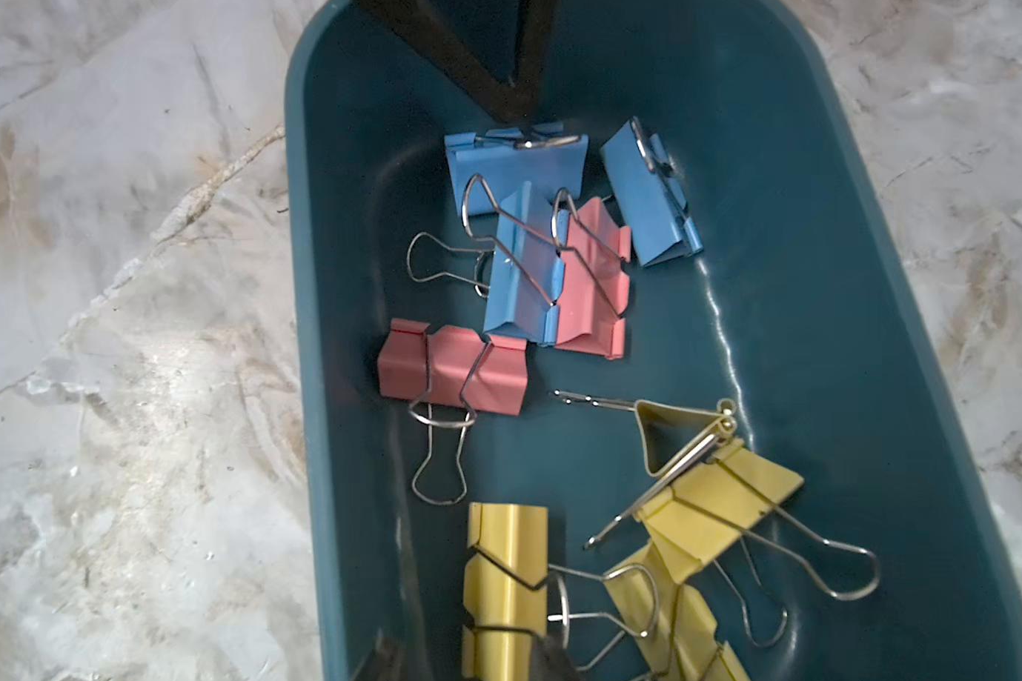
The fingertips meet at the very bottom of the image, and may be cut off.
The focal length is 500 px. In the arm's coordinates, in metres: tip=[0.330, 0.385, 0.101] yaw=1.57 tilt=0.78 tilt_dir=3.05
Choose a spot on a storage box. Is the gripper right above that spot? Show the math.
Storage box: at (846, 324)
Going straight down, the gripper lands at: (450, 614)
Error right in the picture ≈ 0.116 m
Error up in the picture ≈ 0.082 m
Picture right, in the arm's axes = (cos(yaw), sin(yaw)) = (cos(1.57), sin(1.57)) = (0.001, 1.000)
Picture up, in the arm's axes = (-sin(yaw), cos(yaw)) = (-1.000, 0.001)
Move = error right · picture right + error up · picture up = 0.116 · (0.001, 1.000) + 0.082 · (-1.000, 0.001) = (-0.082, 0.116) m
Target = tip + move = (0.330, 0.385) + (-0.082, 0.116) = (0.248, 0.501) m
Length of the move = √((-0.082)² + 0.116²) = 0.142 m
Lined up (within 0.02 m)? 0.142 ≥ 0.02, so no
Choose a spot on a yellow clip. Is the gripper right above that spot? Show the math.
Yellow clip: at (503, 592)
Going straight down, the gripper lands at: (450, 614)
Error right in the picture ≈ 0.017 m
Error up in the picture ≈ 0.008 m
Picture right, in the arm's axes = (cos(yaw), sin(yaw)) = (cos(1.57), sin(1.57)) = (0.001, 1.000)
Picture up, in the arm's axes = (-sin(yaw), cos(yaw)) = (-1.000, 0.001)
Move = error right · picture right + error up · picture up = 0.017 · (0.001, 1.000) + 0.008 · (-1.000, 0.001) = (-0.008, 0.017) m
Target = tip + move = (0.330, 0.385) + (-0.008, 0.017) = (0.322, 0.402) m
Length of the move = √((-0.008)² + 0.017²) = 0.019 m
Lined up (within 0.02 m)? 0.019 < 0.02, so yes
